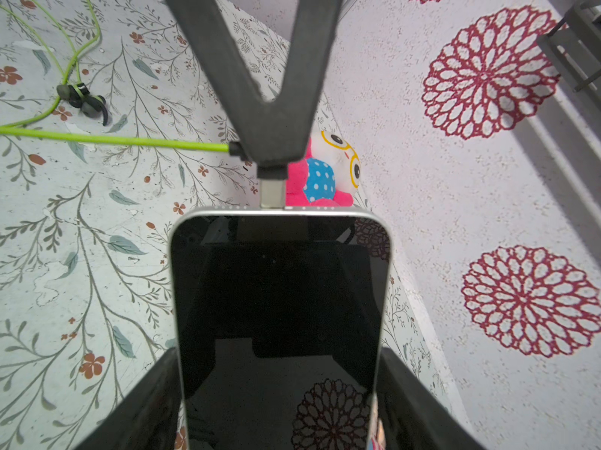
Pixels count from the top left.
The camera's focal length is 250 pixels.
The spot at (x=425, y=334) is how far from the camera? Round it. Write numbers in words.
Fifty-four centimetres.

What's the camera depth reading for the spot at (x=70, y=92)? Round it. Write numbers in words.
Twenty-two centimetres.

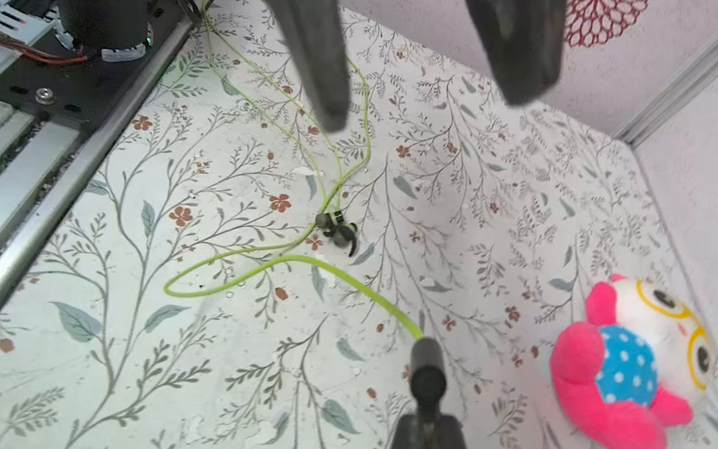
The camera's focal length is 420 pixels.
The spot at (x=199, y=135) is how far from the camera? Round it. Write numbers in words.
Forty-one centimetres.

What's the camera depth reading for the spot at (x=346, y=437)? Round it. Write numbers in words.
Thirty-two centimetres.

